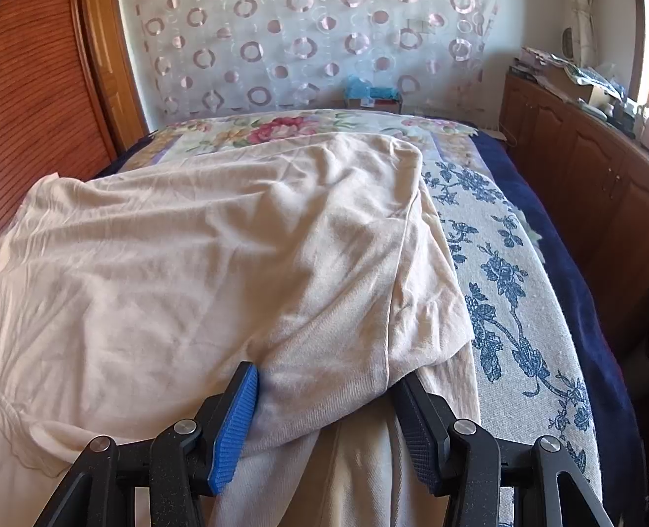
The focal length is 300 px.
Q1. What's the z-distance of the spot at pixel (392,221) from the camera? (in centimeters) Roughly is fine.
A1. Around 15 cm

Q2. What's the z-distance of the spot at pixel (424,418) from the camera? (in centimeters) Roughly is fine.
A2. Around 8 cm

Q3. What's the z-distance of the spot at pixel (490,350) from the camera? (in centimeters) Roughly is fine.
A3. Around 12 cm

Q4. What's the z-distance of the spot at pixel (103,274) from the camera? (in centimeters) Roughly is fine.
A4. Around 17 cm

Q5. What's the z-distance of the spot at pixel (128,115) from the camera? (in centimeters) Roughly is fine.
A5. Around 159 cm

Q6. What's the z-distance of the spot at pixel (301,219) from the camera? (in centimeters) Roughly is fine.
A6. Around 16 cm

